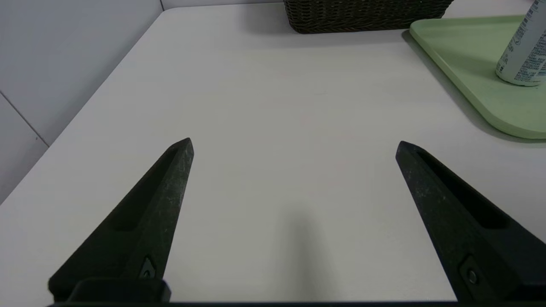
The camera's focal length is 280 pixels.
Which is nearer in depth, the bottle at x=524, y=56 or the surface at x=112, y=178?
the surface at x=112, y=178
how far away is the surface at x=23, y=252 from the camera in this shot
Use cm.
approximately 19.0 cm
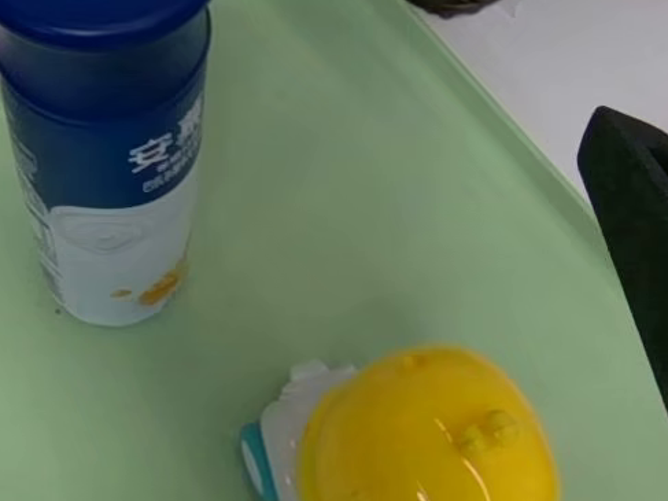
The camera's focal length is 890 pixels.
Which is nearer in depth, the bottle at x=96, y=74 or the surface at x=654, y=188?
the surface at x=654, y=188
how far away is the surface at x=388, y=18 from the camera in this shot
Use cm.
approximately 36.9 cm
